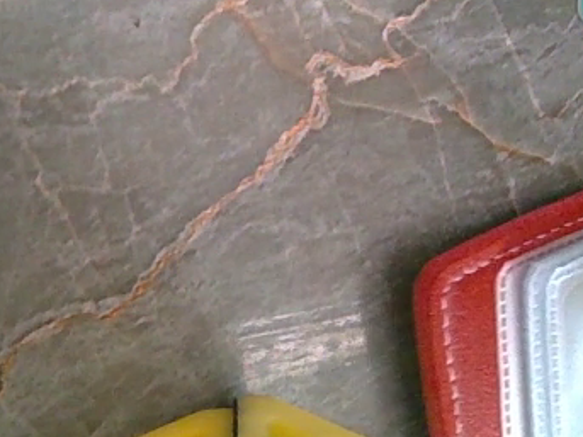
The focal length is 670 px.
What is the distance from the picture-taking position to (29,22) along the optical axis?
7.0 centimetres

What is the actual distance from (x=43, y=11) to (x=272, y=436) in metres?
0.056

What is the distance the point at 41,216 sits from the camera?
0.247 feet

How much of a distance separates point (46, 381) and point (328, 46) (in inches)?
2.17

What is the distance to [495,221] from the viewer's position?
107mm

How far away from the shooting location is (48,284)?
0.078 meters

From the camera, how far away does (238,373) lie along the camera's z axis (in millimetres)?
93

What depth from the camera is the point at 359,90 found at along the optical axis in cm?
9.0

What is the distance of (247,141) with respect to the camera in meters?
0.085

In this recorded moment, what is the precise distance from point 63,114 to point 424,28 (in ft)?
0.164

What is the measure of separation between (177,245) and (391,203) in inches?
1.26

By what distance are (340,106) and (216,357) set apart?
1.48 inches

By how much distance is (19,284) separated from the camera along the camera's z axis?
7.6 centimetres

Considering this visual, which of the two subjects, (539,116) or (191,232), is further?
(539,116)

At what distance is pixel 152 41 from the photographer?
0.076 meters

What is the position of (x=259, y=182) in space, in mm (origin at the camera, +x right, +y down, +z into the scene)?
(-4, -5, 87)

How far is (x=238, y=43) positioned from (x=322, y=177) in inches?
0.85

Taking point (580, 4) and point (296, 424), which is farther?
point (580, 4)

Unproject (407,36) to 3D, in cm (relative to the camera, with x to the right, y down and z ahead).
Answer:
(1.6, -2.5, 9.2)

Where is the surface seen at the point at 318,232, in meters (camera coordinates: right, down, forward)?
(0.004, 0.002, 0.093)

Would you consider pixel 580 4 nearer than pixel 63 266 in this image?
No
